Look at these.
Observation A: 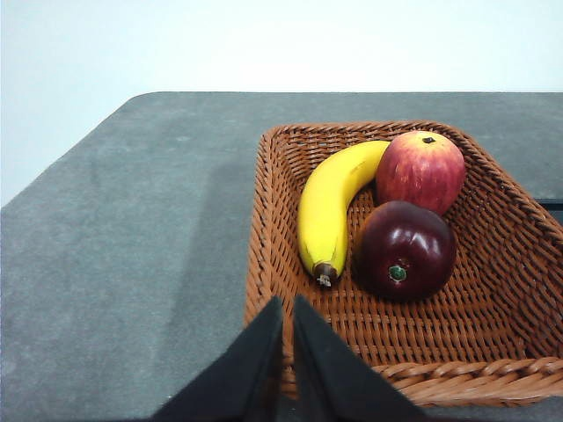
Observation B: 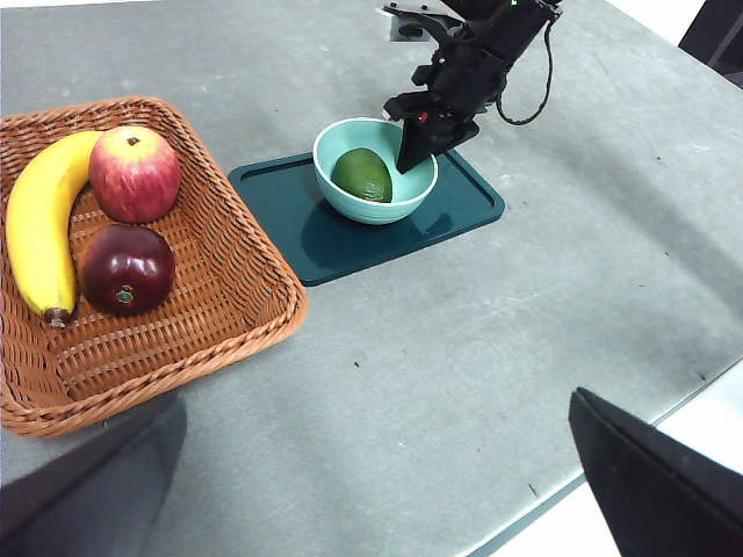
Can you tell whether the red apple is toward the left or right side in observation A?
Right
